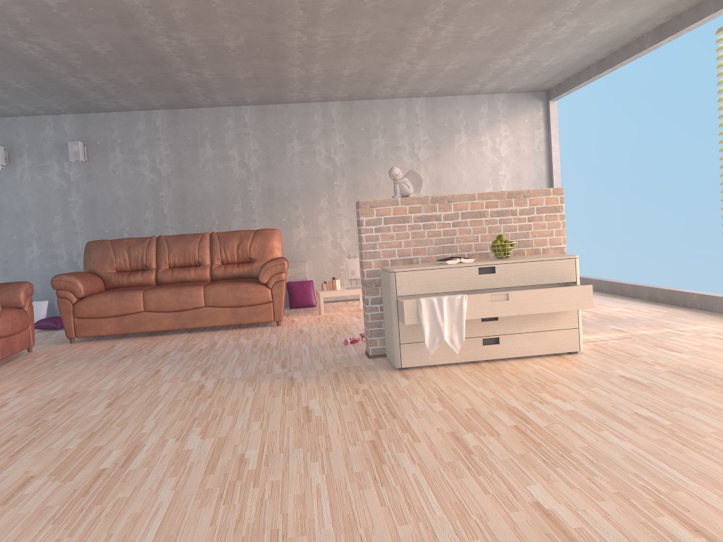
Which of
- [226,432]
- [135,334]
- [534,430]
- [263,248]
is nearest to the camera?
[534,430]

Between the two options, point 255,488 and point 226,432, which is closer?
point 255,488

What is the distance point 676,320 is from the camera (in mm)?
4845

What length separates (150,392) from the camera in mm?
3651

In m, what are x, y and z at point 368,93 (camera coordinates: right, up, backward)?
(0.09, 2.09, -7.37)

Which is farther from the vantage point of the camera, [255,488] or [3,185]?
[3,185]

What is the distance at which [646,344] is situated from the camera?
4.02 meters

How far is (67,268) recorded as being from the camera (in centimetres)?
745

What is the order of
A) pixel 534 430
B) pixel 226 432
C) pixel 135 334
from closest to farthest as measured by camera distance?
pixel 534 430 < pixel 226 432 < pixel 135 334

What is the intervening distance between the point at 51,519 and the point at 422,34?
4.56m

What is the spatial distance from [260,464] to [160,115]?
6075 mm

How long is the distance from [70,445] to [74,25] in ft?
10.4

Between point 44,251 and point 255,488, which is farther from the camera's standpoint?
point 44,251

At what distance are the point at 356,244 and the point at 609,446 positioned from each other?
18.7ft

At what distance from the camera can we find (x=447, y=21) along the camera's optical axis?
498 centimetres

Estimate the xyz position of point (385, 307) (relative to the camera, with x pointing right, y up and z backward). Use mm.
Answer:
(152, -234, -4029)

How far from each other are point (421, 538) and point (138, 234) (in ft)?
21.6

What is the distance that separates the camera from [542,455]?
88.6 inches

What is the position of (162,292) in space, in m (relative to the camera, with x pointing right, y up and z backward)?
(-1.87, -0.20, -5.89)

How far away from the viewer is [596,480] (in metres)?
2.00

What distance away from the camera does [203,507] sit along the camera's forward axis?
2015mm

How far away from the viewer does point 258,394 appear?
135 inches

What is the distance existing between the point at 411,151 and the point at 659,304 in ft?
11.4
